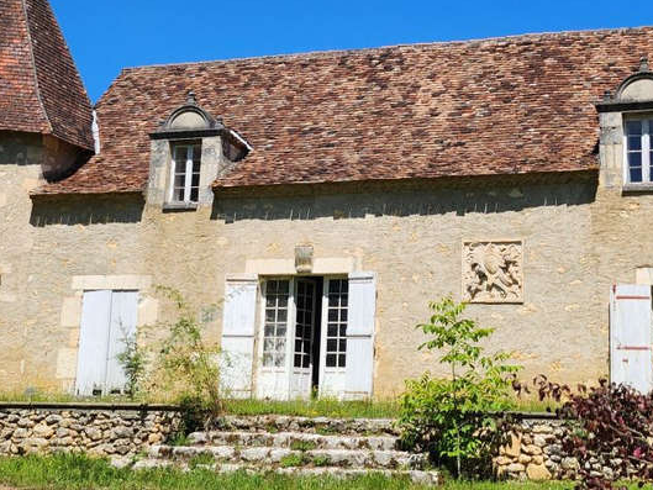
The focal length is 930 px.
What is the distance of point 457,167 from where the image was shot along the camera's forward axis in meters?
13.7

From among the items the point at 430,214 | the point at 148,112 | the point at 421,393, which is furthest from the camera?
the point at 148,112

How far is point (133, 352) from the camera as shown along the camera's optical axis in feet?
48.5

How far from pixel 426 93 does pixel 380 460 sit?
7.01 meters

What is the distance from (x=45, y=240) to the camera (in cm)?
1560

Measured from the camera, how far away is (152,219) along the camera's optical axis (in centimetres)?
1511

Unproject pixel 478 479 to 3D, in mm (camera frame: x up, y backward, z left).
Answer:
(-2720, -10950, -1774)

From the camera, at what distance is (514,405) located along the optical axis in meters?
12.3

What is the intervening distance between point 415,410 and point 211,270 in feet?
15.2

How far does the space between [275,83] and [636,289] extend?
25.8 ft

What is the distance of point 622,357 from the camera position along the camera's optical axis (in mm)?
12333

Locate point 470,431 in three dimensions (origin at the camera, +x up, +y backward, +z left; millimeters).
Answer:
(-2196, -11105, -1715)

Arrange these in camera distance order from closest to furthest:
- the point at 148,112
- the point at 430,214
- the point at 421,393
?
the point at 421,393
the point at 430,214
the point at 148,112

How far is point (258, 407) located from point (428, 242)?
340cm

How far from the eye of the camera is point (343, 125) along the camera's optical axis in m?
15.6

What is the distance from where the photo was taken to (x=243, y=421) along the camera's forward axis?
12.7 meters

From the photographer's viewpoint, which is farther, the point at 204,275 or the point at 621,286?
the point at 204,275

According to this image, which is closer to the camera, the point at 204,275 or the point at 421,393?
the point at 421,393

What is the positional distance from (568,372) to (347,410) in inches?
120

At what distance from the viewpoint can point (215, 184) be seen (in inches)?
581

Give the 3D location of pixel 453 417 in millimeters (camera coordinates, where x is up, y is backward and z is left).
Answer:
(-2050, -11187, -1521)

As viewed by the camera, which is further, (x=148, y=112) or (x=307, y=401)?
(x=148, y=112)

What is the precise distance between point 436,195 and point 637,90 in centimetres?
324
